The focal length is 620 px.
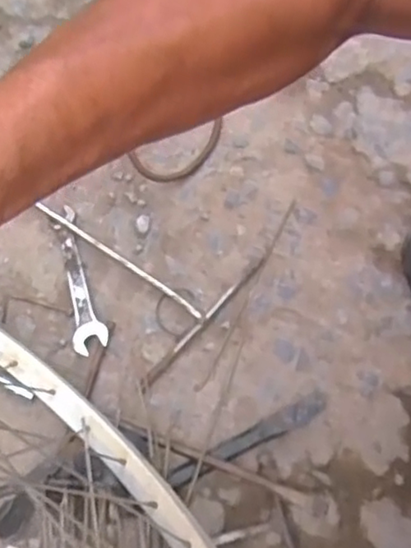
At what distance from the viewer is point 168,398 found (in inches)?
24.84

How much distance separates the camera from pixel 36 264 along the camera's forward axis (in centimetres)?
66.4

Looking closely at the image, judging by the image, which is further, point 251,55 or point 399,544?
point 399,544

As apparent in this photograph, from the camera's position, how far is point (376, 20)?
0.884 ft

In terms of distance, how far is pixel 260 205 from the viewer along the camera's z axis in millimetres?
676

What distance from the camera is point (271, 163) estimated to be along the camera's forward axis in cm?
69.1

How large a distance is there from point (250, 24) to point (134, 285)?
17.37 inches

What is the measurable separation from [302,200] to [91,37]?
480 mm

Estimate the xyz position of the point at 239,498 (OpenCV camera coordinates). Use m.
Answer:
(0.030, 0.199, 0.612)

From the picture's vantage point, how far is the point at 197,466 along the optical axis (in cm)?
60.4

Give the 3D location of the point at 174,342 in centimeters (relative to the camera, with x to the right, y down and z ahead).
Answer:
(-3.1, 6.5, 64.0)

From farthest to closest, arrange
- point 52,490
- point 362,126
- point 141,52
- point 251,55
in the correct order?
point 362,126, point 52,490, point 251,55, point 141,52

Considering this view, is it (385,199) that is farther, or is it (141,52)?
(385,199)

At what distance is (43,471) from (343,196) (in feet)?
1.318

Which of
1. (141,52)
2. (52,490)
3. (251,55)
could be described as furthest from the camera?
(52,490)

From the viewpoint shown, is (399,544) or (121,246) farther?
(121,246)

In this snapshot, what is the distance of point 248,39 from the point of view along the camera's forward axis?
0.792 feet

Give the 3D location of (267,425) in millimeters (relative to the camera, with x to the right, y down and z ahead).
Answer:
(57, 137, 614)

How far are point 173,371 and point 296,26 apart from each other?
1.449ft

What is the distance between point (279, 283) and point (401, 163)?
19.2cm

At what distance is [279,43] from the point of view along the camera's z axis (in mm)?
254

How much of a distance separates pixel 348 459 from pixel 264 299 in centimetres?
16.3

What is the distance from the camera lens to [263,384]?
63.6cm
